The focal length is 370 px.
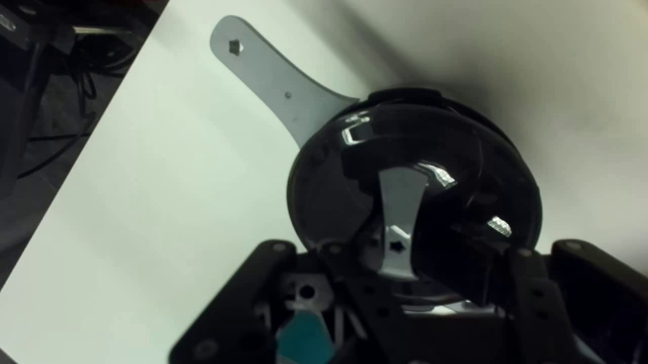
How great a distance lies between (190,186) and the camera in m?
0.317

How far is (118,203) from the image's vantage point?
345 millimetres

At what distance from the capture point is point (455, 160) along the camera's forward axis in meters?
0.151

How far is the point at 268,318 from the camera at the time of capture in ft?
0.316

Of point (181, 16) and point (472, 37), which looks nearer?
point (472, 37)

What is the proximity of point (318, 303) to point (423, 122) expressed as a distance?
85mm

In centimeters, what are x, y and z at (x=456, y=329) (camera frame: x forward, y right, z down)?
(9.2, 3.2, 3.6)

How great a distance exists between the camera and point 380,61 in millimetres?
244

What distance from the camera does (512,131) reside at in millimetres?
239

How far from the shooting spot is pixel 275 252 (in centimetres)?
11.8

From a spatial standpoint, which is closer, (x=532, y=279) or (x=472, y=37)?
(x=532, y=279)

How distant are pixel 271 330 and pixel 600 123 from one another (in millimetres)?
233

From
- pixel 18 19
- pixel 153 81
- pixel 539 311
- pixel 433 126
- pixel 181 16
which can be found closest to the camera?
pixel 539 311

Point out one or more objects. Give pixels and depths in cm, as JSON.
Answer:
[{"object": "lid", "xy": [471, 151], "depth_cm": 14.9}]

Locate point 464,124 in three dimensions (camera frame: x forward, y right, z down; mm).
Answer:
(149, 56, -24)

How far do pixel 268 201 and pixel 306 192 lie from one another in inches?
5.33

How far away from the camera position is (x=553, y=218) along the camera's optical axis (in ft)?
0.824

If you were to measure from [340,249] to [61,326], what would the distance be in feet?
1.533
